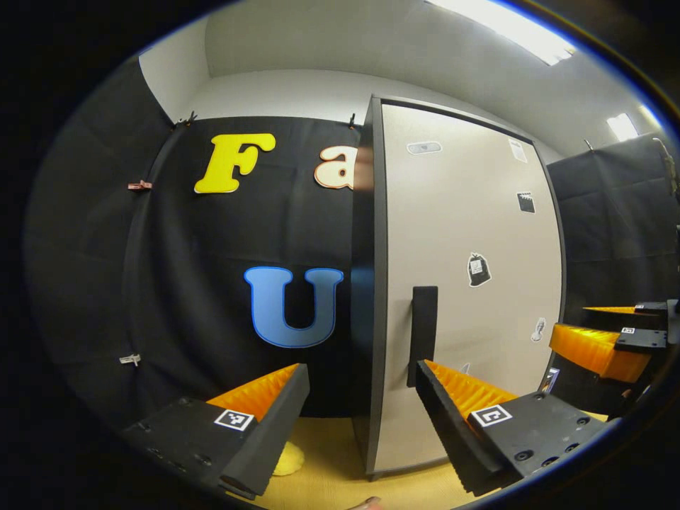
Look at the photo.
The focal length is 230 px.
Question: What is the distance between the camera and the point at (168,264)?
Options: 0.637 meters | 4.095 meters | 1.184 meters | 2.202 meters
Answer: 0.637 meters

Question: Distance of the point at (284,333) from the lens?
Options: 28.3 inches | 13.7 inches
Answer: 28.3 inches

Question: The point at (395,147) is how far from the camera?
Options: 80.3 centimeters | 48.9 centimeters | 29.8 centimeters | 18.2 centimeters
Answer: 29.8 centimeters

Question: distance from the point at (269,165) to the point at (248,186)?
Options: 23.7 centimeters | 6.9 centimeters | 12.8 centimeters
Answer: 12.8 centimeters

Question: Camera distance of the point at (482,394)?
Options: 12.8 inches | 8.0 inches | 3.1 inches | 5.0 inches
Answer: 3.1 inches

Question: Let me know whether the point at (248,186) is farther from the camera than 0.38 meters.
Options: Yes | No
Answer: Yes

